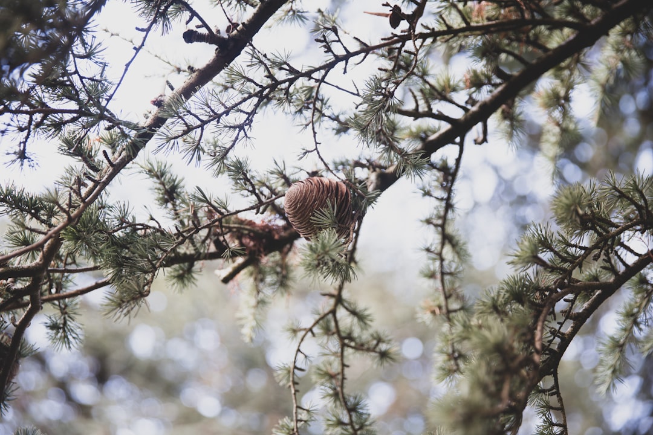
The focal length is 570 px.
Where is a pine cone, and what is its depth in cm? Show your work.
Pixel: (317, 202)
Edge pixels: (284, 202), (350, 206)
Apparent span = sqrt((350 - 284)^2 + (206 - 202)^2) = 66 px
Actual span: about 5.8 cm
Distance from the camera = focal length * actual span / apparent span = 570 * 5.8 / 66 = 50.1 cm
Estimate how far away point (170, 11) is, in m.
0.476
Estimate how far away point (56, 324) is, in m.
0.576
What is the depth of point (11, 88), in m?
0.400
